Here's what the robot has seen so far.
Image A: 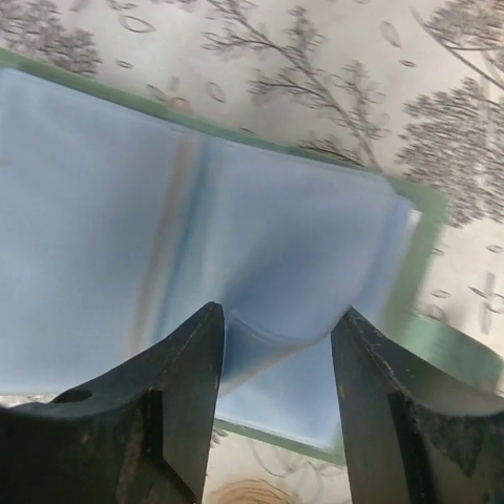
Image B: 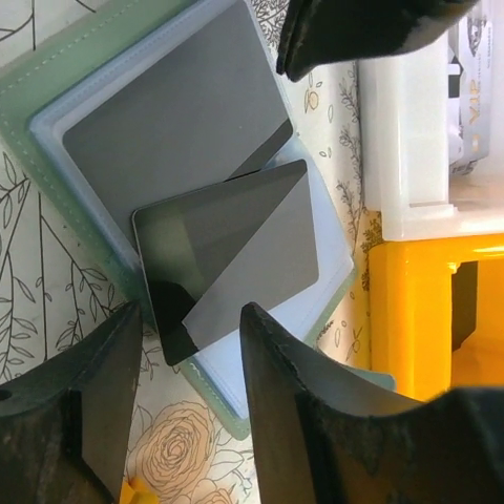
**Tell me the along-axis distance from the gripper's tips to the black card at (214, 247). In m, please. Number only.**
0.023

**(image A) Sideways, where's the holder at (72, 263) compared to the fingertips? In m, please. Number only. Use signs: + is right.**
-0.068

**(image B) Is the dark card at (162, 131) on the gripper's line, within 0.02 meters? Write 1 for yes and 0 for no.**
0

